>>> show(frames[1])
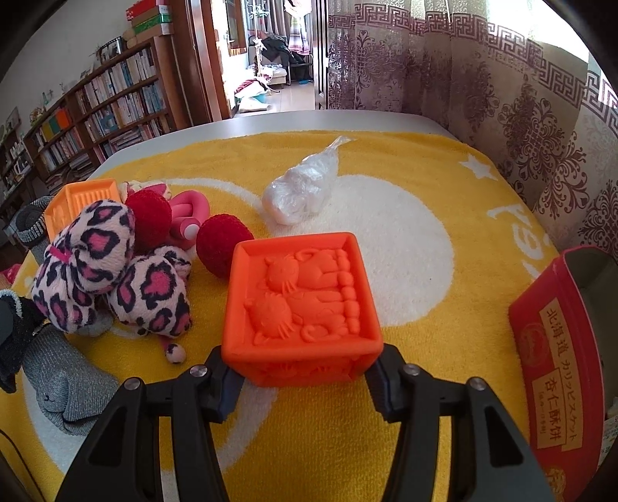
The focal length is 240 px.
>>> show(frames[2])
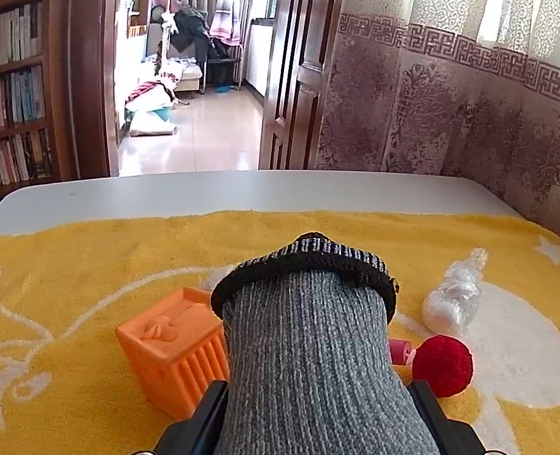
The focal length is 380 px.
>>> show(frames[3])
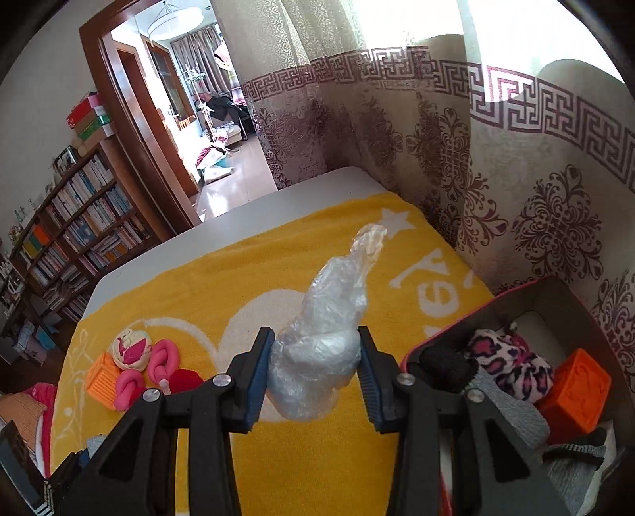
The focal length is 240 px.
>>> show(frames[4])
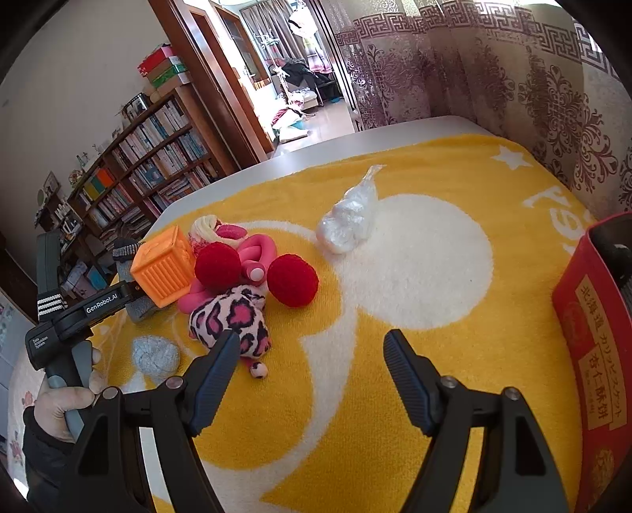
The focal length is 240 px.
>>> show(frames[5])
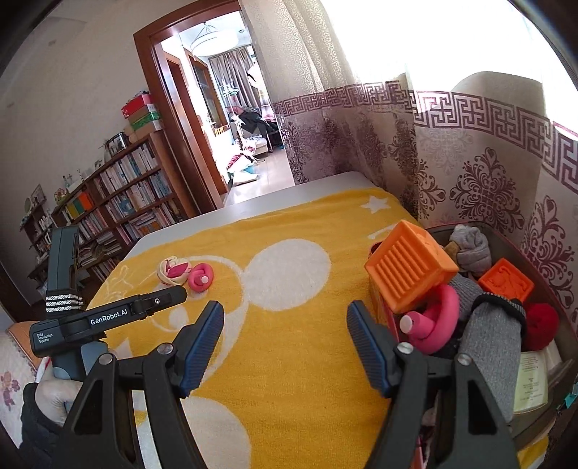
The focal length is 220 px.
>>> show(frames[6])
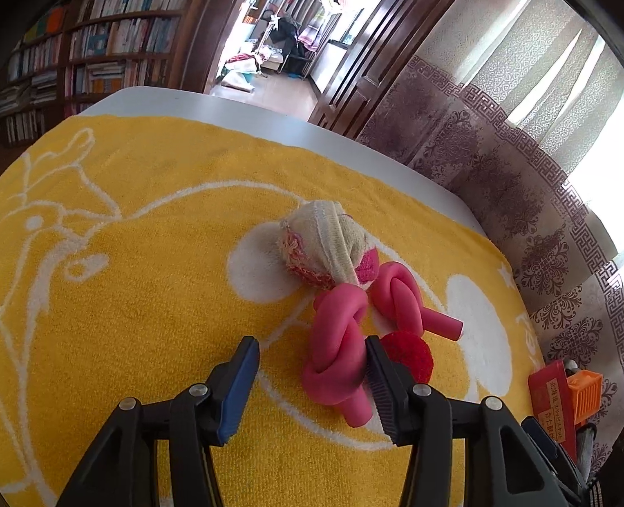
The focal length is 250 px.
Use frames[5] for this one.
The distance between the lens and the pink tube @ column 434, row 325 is 12.0 cm.
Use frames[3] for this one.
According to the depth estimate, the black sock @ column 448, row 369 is 12.3 cm from the camera.
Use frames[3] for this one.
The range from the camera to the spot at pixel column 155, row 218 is 137.0 cm.
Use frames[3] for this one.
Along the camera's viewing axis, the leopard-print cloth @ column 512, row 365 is 12.1 cm out.
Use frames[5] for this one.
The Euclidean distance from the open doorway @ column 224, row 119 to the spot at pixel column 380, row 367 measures 485.1 cm.
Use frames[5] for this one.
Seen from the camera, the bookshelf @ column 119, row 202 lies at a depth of 150.9 cm.
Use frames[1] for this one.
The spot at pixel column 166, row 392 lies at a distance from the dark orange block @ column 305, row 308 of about 6.0 cm.
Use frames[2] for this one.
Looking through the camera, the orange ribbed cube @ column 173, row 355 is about 16.2 cm away.
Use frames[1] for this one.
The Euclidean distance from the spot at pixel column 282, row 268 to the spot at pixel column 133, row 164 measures 40.0 cm.
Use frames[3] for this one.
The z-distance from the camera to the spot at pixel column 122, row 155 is 105.8 cm.
